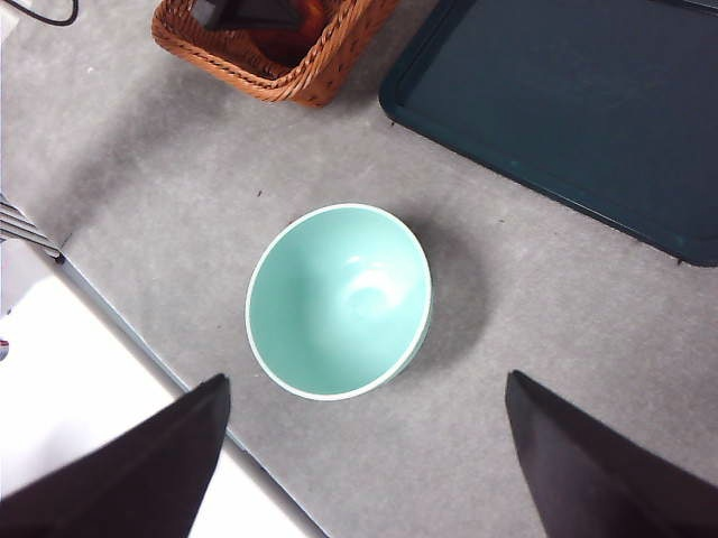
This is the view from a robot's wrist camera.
<question>Which one is closer to the lens, the teal bowl near (x=340, y=302) or the spot at (x=193, y=473), in this image?</question>
<answer>The spot at (x=193, y=473).</answer>
<question>The spot at (x=276, y=370) is how far from the camera? Round it.</question>
<answer>Close to 0.29 meters.</answer>
<question>Tell me which of the spot at (x=582, y=382) and the spot at (x=102, y=299) sits nearer to the lens.</question>
<answer>The spot at (x=582, y=382).</answer>
<question>Check which of the spot at (x=71, y=354) and the spot at (x=260, y=389) is farther from the camera.</question>
<answer>It would be the spot at (x=71, y=354).</answer>
